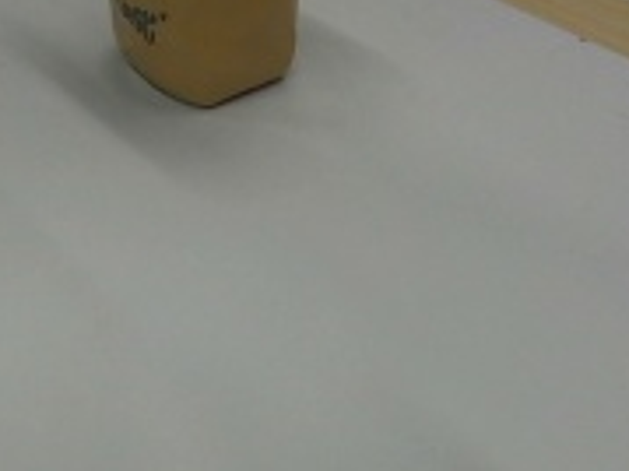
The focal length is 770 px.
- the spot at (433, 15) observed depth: 39.7 cm
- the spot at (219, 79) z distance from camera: 31.3 cm
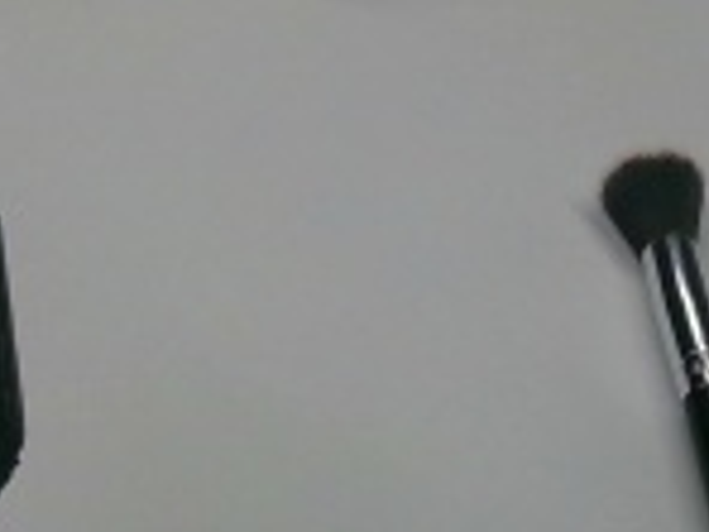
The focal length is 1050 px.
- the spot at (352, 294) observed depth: 25.7 cm
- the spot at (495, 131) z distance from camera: 30.4 cm
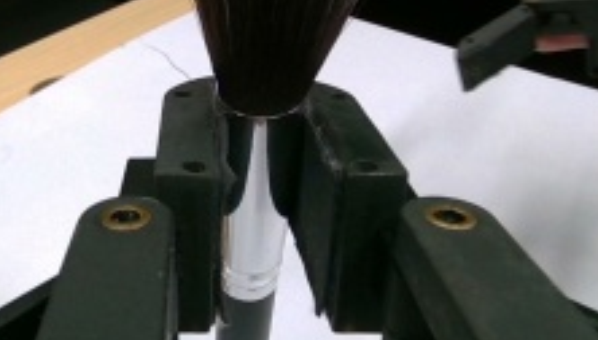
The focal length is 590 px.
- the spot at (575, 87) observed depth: 51.2 cm
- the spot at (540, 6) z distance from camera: 26.9 cm
